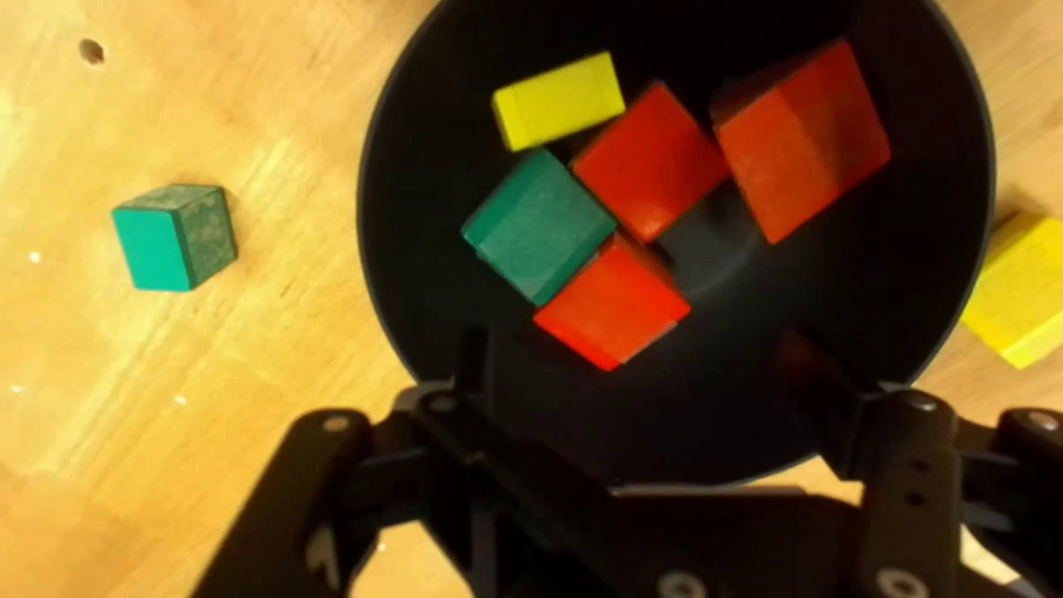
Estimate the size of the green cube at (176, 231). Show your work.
Actual size ~ 4.1 cm
Edges: (162, 188), (194, 287)
Apparent size = sqrt((194 - 162)**2 + (287 - 188)**2) = 104 px
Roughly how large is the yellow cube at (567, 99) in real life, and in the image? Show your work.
Actual size ~ 3.4 cm
Edges: (498, 124), (617, 82)
Apparent size = sqrt((617 - 498)**2 + (124 - 82)**2) = 126 px
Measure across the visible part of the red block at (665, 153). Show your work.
Actual size ~ 3.6 cm
Edges: (608, 207), (697, 124)
Apparent size = sqrt((697 - 608)**2 + (207 - 124)**2) = 122 px
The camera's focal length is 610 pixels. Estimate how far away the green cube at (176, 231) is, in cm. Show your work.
Distance from the camera = focal length * actual size / apparent size = 610 * 4.1 / 104 = 24.0 cm
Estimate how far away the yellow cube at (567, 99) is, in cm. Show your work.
Distance from the camera = focal length * actual size / apparent size = 610 * 3.4 / 126 = 16.5 cm
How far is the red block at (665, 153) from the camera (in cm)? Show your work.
Distance from the camera = focal length * actual size / apparent size = 610 * 3.6 / 122 = 18.0 cm
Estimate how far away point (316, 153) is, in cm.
23.8
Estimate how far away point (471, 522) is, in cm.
10.0
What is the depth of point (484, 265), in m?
0.228
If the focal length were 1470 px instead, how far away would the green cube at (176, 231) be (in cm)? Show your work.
Distance from the camera = focal length * actual size / apparent size = 1470 * 4.1 / 104 = 58.0 cm
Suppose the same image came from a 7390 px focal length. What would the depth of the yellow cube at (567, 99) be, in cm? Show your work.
Distance from the camera = focal length * actual size / apparent size = 7390 * 3.4 / 126 = 199.4 cm
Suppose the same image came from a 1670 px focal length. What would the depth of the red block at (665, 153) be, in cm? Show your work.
Distance from the camera = focal length * actual size / apparent size = 1670 * 3.6 / 122 = 49.3 cm
